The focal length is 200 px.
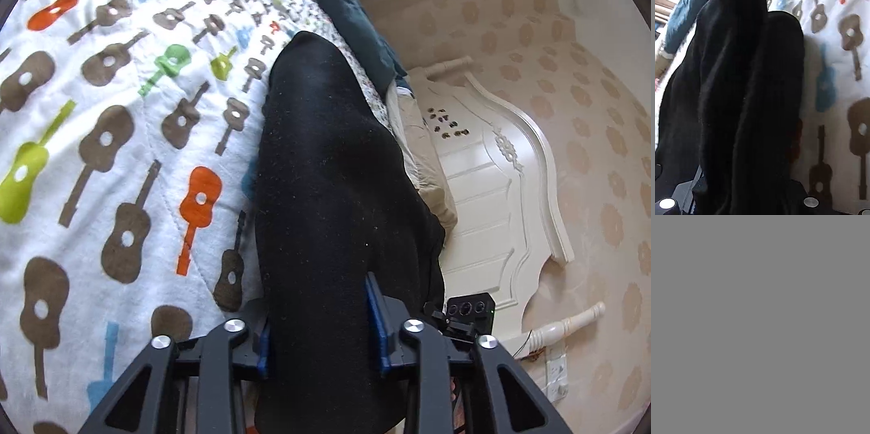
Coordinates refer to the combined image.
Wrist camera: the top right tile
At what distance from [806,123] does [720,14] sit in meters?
0.08

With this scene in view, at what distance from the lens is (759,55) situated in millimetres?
90

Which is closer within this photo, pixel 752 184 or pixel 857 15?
pixel 752 184

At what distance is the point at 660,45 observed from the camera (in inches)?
43.63

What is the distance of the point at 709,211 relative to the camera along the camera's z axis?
8.1 cm

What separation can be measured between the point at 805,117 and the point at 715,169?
61 millimetres

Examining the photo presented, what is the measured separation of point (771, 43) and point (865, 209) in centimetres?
8.8

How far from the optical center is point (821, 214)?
6.4 cm

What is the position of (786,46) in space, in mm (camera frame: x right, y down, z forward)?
(14, -33, 104)

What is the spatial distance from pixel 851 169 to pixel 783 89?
0.05 meters

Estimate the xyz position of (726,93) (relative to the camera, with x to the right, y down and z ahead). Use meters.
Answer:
(-0.016, -0.006, 0.087)

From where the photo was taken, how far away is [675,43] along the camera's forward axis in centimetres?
100.2

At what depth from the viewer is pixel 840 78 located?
10.3cm

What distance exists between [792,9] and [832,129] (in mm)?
125

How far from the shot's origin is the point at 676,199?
0.244ft

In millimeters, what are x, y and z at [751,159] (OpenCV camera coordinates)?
(-4, 22, 81)

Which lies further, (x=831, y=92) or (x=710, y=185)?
(x=831, y=92)

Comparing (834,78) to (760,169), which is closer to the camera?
(760,169)

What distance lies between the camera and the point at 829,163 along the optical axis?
9.1 cm

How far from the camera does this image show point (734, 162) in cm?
7.9

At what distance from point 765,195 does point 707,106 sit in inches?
1.86
